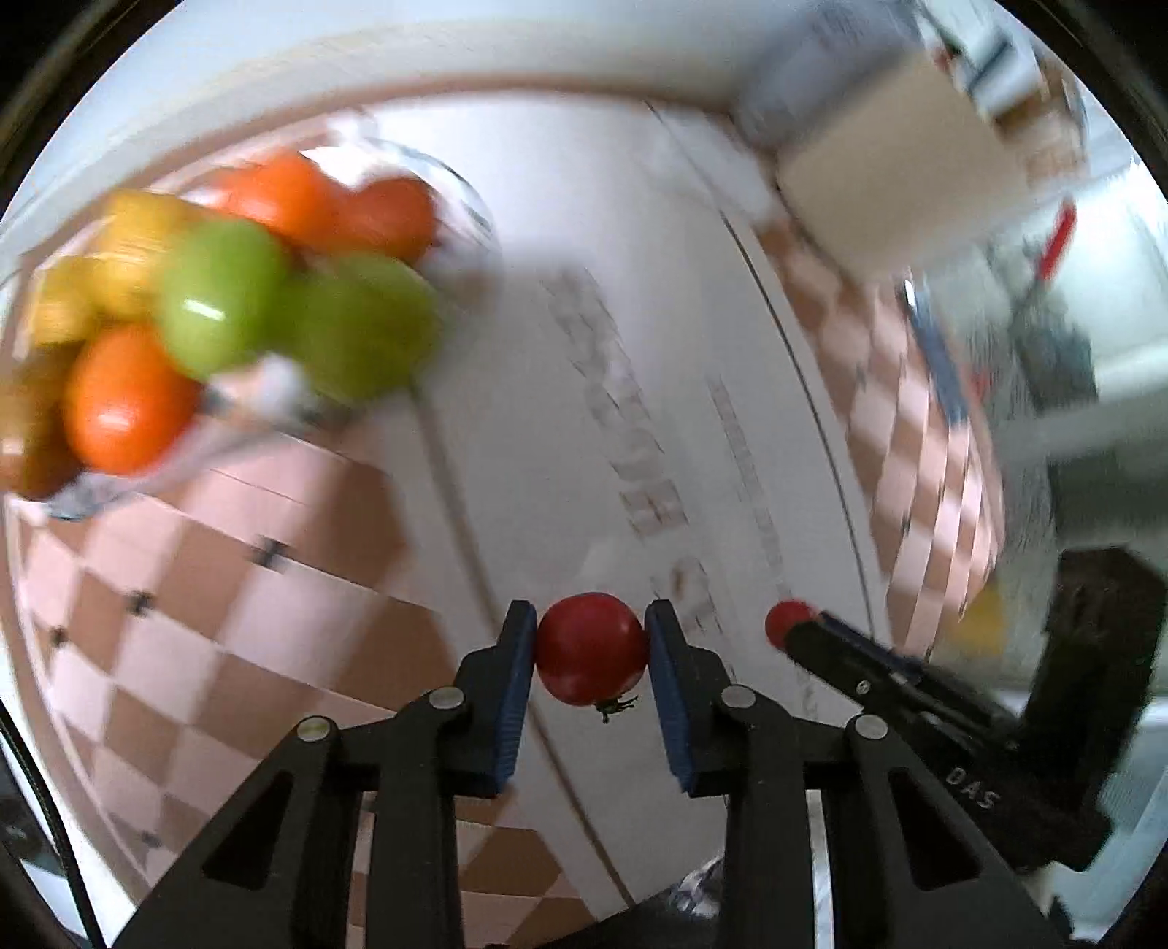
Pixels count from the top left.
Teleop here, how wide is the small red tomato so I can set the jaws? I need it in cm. 3.1
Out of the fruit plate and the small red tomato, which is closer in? small red tomato
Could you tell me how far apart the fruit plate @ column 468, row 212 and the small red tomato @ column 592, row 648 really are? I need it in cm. 22.6
